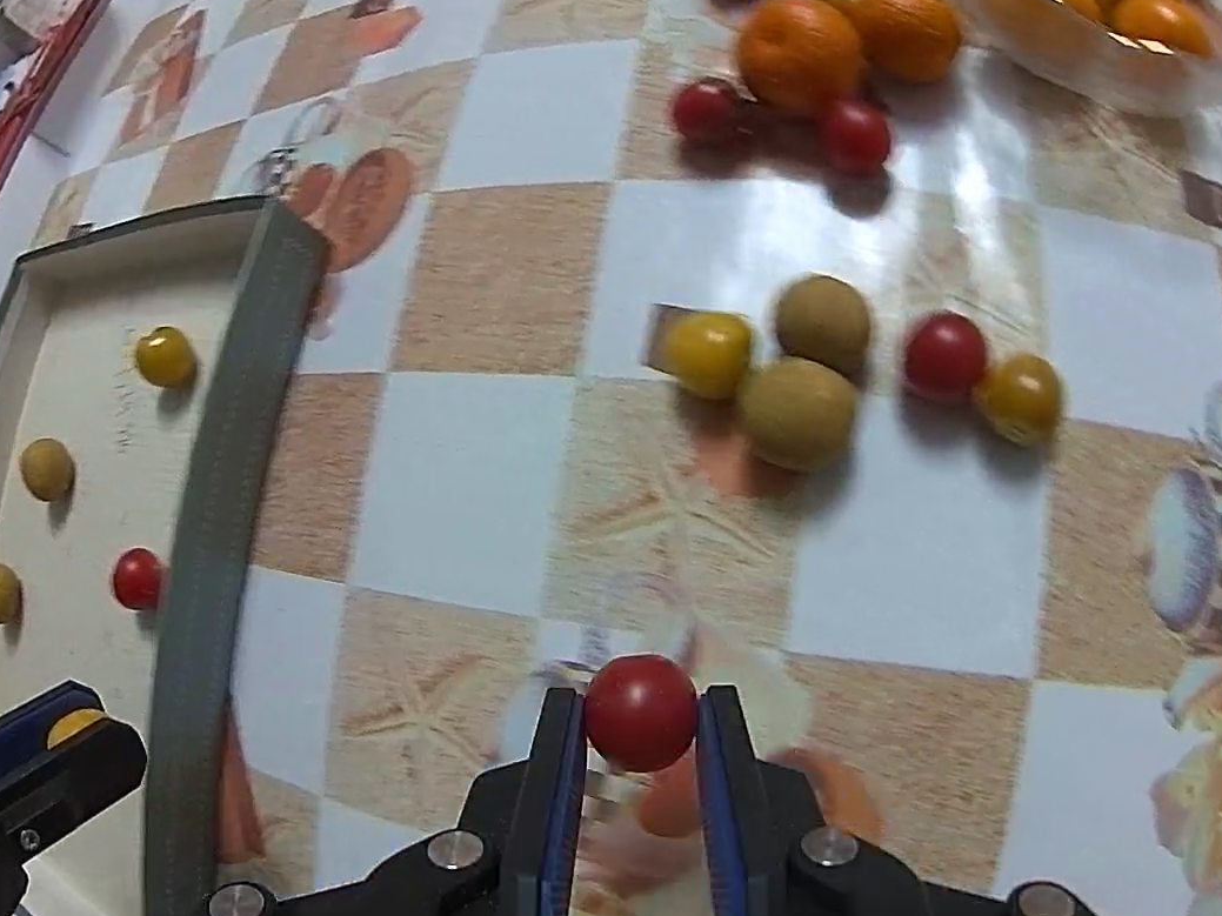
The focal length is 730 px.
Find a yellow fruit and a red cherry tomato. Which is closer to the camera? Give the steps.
Yellow fruit: pixel (709, 345), depth: about 16.7 cm
Red cherry tomato: pixel (643, 706), depth: about 11.3 cm
Depths: 11.3 < 16.7
Closer to the camera: red cherry tomato
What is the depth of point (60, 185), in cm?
29.5
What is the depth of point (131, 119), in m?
0.289
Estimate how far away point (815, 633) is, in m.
0.168
